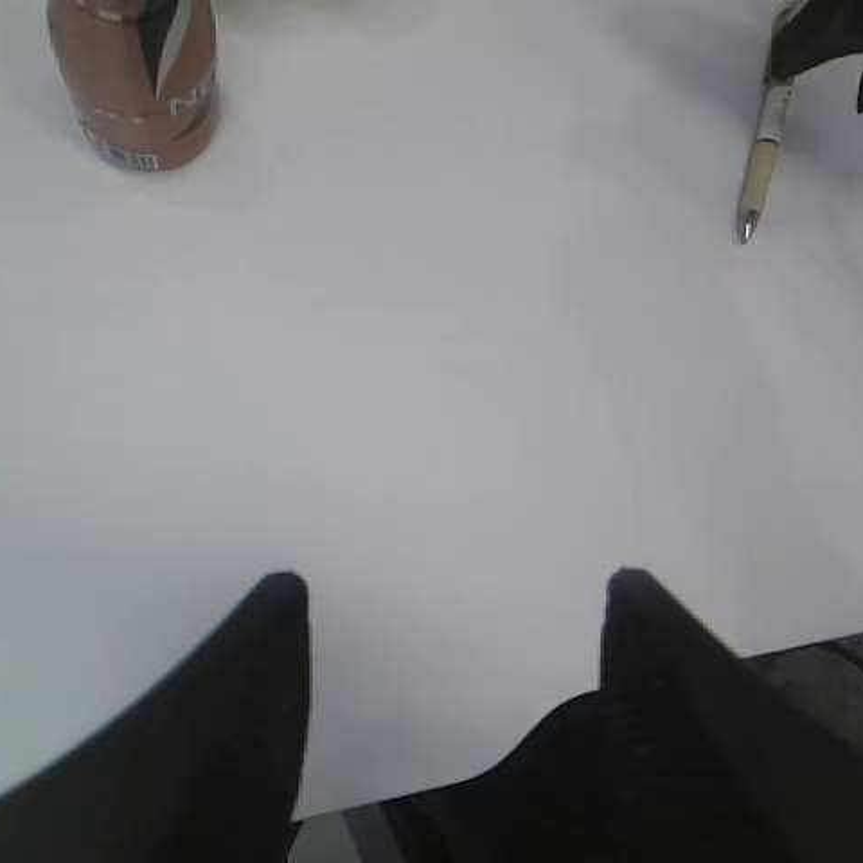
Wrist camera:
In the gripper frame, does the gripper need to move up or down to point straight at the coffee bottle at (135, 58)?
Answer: up
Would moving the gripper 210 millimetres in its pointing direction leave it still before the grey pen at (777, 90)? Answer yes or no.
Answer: yes
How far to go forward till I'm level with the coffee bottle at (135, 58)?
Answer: 21.6 centimetres
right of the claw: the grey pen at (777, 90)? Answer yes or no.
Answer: yes
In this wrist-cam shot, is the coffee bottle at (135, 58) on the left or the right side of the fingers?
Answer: left
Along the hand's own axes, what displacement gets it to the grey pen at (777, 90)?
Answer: 16.9 centimetres to the right / 5.8 centimetres up / 38.9 centimetres forward
